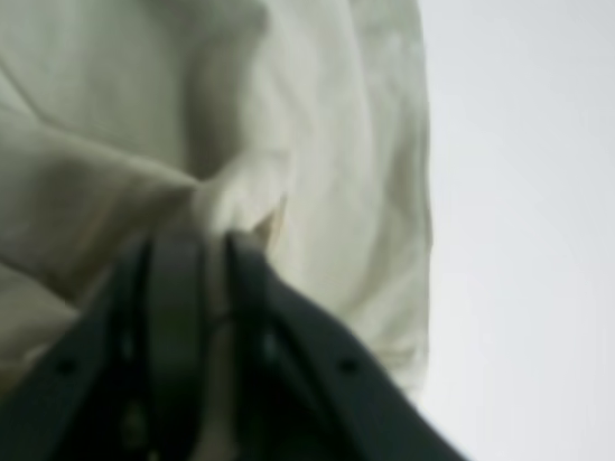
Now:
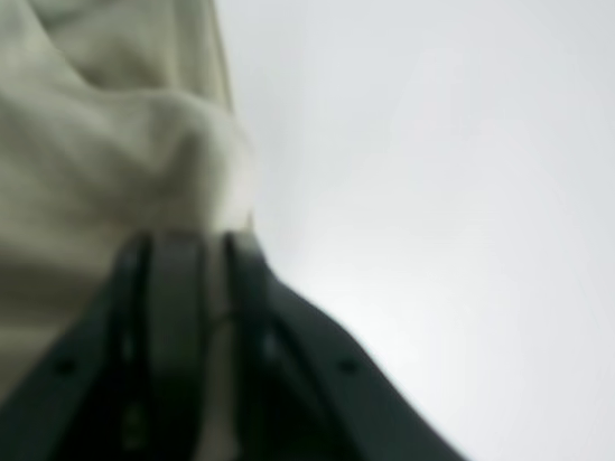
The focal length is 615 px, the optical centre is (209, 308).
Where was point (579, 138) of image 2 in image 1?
out of view
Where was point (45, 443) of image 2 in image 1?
on the gripper
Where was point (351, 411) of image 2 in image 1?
on the gripper
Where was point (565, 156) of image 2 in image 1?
out of view
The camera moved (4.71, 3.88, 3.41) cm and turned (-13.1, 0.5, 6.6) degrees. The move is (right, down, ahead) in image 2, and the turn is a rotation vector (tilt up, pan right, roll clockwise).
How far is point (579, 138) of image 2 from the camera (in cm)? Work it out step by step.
Match in image 1: out of view, so can't triangulate
Depth by eye ≈ 23.9 cm
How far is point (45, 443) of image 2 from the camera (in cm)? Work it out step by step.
Match in image 1: it moves with the camera, so can't triangulate
Depth by eye ≈ 7.1 cm
